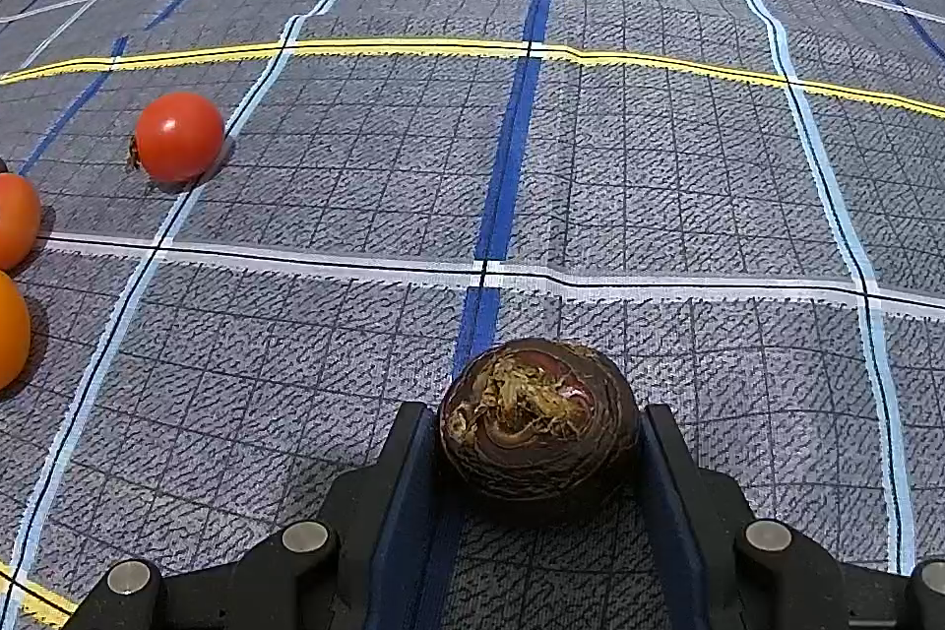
the dark brown wrinkled round fruit at (538,418), width
(1) 0.037 m
(2) 0.062 m
(3) 0.106 m
Answer:
(1) 0.037 m
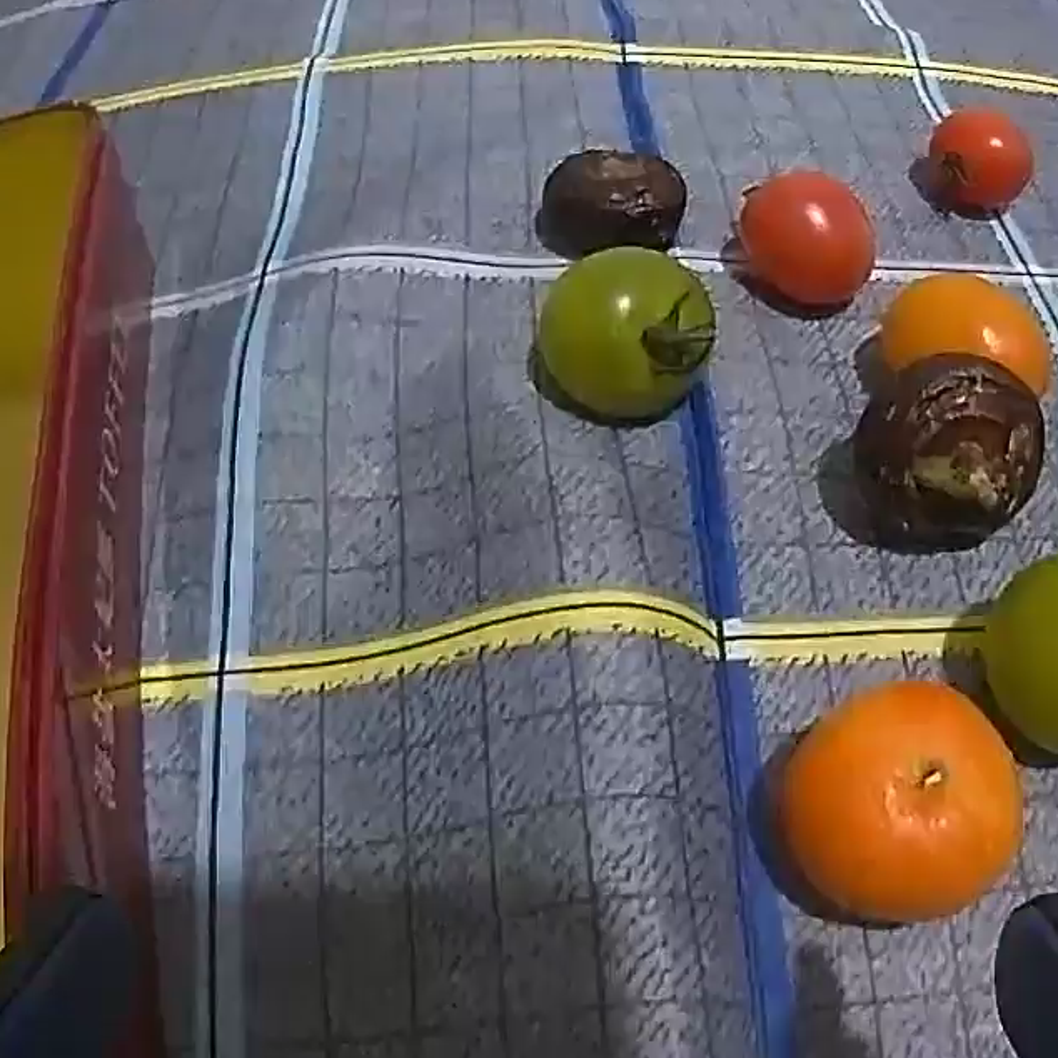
the green tomato at (624,321), width
(1) 0.036 m
(2) 0.053 m
Answer:
(1) 0.036 m
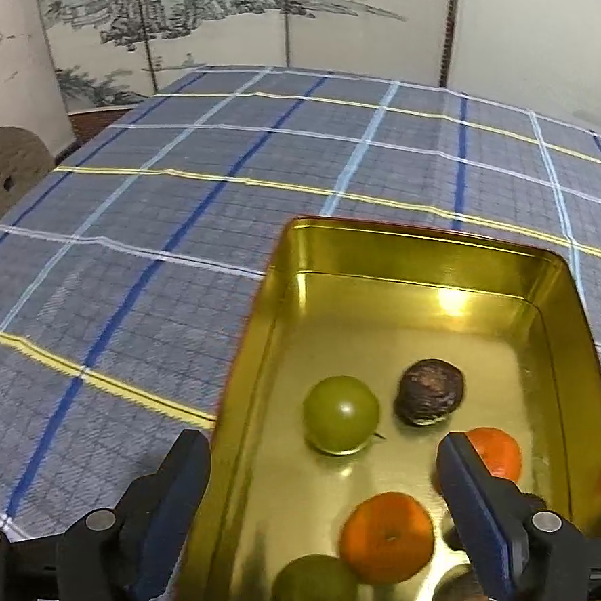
the dark brown fruit at (430,387), width
(1) 0.009 m
(2) 0.034 m
(3) 0.004 m
(4) 0.017 m
Answer:
(2) 0.034 m
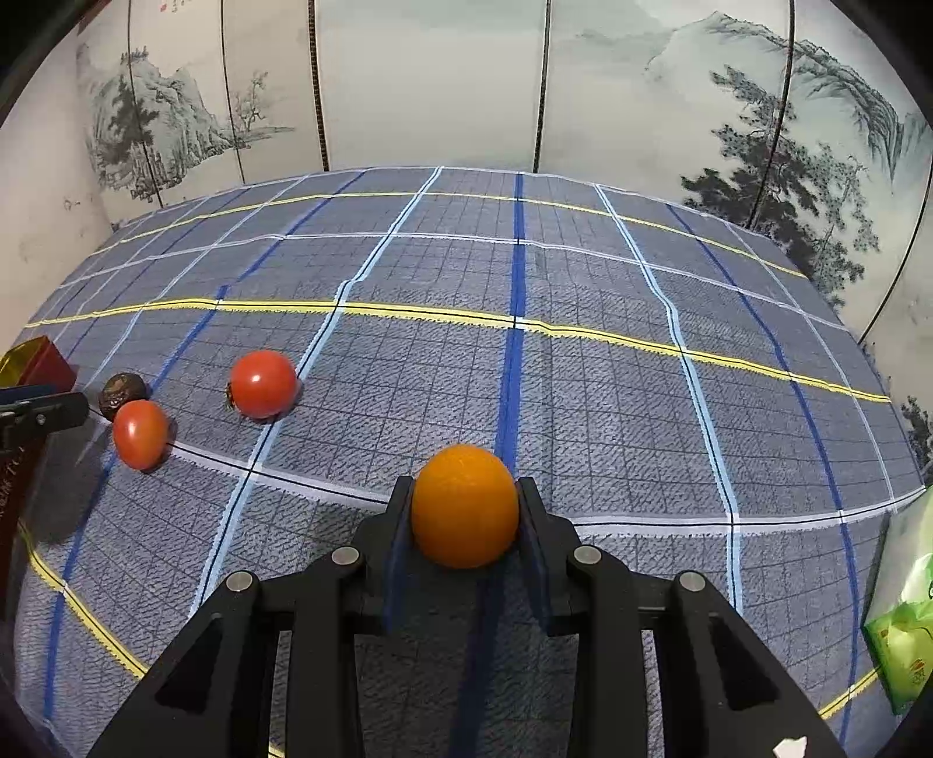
the orange at (465,498), width
(1) 0.016 m
(2) 0.008 m
(3) 0.031 m
(4) 0.060 m
Answer:
(3) 0.031 m
